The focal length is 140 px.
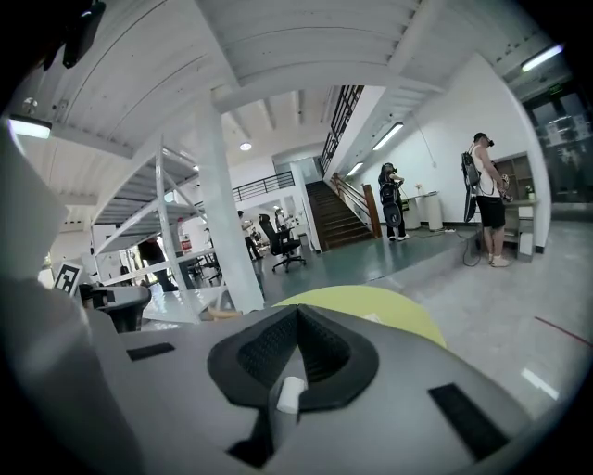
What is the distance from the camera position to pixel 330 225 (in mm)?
3759

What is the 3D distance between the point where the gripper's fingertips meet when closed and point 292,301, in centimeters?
53.5

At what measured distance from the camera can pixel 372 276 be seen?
150.9 cm

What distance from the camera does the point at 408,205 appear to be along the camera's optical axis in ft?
9.35

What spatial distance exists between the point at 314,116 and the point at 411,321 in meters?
8.71

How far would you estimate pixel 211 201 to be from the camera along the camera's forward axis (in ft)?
3.78

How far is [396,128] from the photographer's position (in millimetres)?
2142

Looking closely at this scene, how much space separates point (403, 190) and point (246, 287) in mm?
4170

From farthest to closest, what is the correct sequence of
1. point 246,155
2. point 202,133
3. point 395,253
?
1. point 246,155
2. point 395,253
3. point 202,133

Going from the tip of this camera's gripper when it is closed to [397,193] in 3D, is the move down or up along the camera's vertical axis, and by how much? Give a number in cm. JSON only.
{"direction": "up", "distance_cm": 81.5}

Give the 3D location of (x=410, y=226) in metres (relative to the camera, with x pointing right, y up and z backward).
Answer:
(2.689, 0.166, -2.868)

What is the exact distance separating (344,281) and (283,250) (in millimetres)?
1222

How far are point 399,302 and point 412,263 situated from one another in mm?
1537

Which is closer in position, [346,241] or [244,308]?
[244,308]

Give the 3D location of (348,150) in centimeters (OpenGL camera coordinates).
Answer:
(135.6, 228.8, -339.0)

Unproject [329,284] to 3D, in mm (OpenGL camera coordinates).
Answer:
(372, -636, -1664)

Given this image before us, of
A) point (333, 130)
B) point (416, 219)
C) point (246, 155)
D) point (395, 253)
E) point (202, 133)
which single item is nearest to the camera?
point (202, 133)

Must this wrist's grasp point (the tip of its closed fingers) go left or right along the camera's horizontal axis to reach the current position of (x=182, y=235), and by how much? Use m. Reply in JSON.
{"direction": "left", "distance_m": 0.968}

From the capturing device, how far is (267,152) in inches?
260.59

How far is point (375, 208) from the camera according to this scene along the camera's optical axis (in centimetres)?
300.0

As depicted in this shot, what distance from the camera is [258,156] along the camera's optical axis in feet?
21.67

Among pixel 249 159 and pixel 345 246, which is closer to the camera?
pixel 345 246

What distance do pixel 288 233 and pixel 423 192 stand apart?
3.26 m

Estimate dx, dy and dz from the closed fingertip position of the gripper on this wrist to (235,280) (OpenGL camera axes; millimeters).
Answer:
(-592, -387, -1092)

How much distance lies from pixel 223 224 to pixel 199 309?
0.74 metres

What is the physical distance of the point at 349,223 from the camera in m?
3.71

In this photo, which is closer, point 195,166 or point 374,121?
point 195,166
